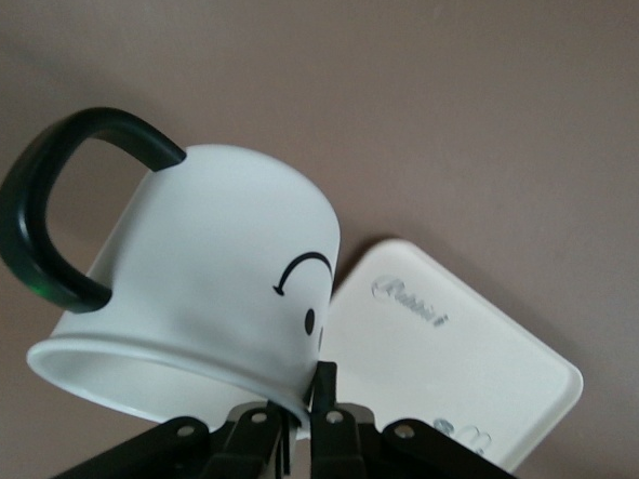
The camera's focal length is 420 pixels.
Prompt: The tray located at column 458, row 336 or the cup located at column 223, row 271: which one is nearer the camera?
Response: cup

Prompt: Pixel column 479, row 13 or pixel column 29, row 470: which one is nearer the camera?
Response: pixel column 479, row 13

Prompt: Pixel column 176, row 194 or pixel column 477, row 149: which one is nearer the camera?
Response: pixel column 176, row 194

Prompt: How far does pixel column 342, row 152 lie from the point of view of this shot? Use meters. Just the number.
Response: 0.365

